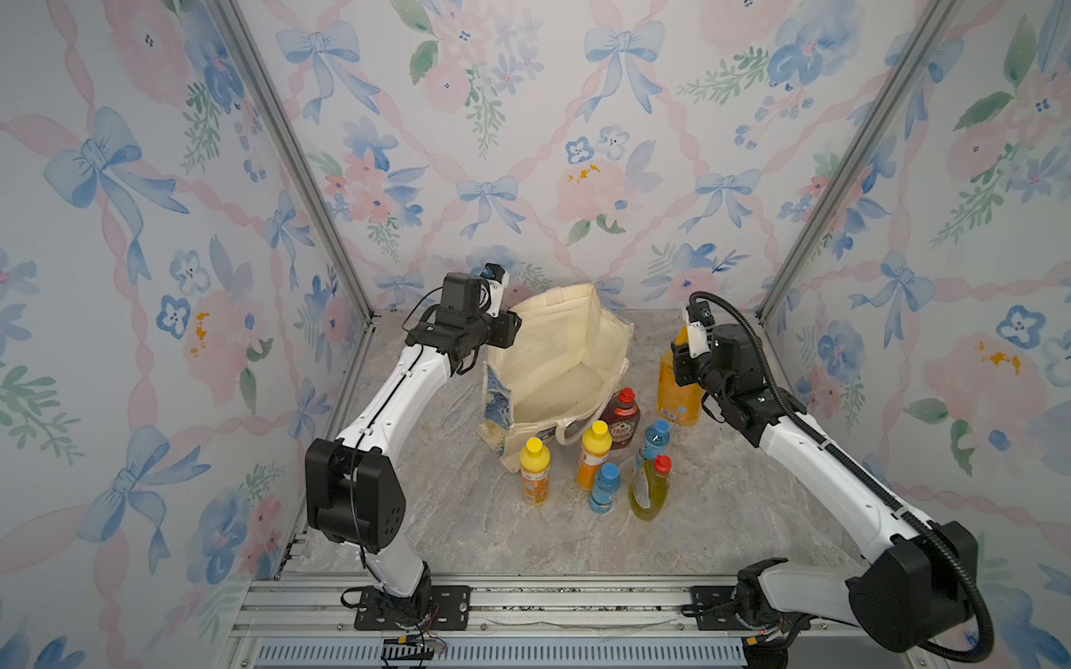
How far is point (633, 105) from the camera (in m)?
0.85
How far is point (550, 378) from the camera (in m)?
1.06
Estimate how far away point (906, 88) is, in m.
0.78
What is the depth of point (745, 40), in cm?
76.8
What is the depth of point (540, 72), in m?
0.81
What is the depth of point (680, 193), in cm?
99.7
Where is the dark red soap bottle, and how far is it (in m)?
(622, 420), 0.872 m
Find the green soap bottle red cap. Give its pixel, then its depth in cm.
(649, 489), 78.2 cm
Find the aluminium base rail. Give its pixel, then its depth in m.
(519, 622), 0.749 m
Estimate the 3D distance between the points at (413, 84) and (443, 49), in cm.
8.8
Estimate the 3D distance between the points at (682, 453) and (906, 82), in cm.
83.4
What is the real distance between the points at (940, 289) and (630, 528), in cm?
70.8
